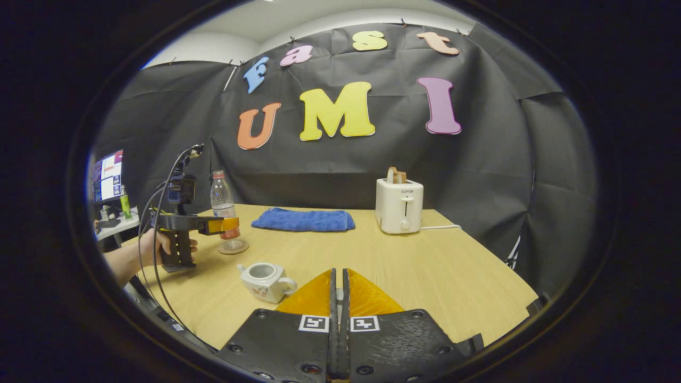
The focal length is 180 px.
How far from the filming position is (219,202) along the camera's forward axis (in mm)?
354

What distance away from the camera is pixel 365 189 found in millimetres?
759

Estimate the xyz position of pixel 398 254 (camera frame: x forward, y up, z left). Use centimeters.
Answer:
(38.7, -12.5, -14.5)

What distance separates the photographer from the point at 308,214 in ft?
2.179

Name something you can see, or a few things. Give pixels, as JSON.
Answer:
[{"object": "monitor", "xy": [108, 175]}]

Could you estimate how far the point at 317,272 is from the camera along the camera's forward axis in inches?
12.95

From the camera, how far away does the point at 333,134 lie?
2.412 ft

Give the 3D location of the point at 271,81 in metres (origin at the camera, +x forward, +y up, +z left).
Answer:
(0.795, 0.940, 0.432)

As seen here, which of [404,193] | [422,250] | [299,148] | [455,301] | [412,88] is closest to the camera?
[455,301]

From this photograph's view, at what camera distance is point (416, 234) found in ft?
1.629

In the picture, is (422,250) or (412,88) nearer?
(422,250)

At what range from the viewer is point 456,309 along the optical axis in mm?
177

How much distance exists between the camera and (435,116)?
1.727 ft

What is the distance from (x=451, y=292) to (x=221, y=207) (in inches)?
20.73

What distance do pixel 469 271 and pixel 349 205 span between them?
0.612m

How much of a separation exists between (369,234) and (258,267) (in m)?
0.351

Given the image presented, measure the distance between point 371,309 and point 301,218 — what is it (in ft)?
1.836

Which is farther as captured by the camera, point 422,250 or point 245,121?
point 245,121
